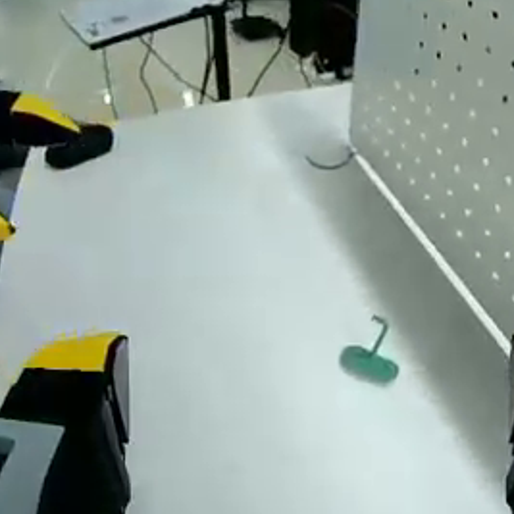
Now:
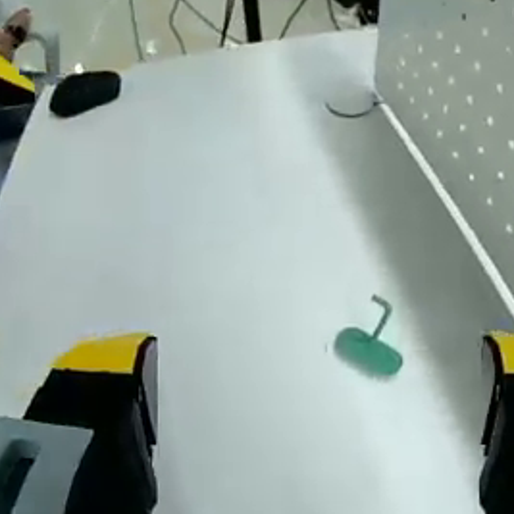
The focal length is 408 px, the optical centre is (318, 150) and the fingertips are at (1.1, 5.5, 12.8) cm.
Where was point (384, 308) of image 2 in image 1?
[382, 325]
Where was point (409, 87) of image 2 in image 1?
[383, 142]
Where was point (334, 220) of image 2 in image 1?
[320, 259]
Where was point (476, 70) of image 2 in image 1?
[444, 128]
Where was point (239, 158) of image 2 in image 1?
[234, 208]
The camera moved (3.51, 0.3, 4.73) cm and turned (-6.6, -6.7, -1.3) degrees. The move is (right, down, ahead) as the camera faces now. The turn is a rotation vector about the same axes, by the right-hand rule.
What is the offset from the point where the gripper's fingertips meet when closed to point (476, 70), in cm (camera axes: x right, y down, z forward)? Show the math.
Same point in image 1: (444, 128)
Lens distortion: too large to triangulate
Depth ≈ 25.5 cm
Right of the camera ≈ 10.6 cm
Down from the camera ≈ -5.4 cm
From the fingertips = (right, down, depth) − fingertips = (10.6, -5.4, 25.5) − (1.1, 5.5, 12.8) = (9.5, -10.9, 12.7) cm
Is that point where the fingertips would close? no
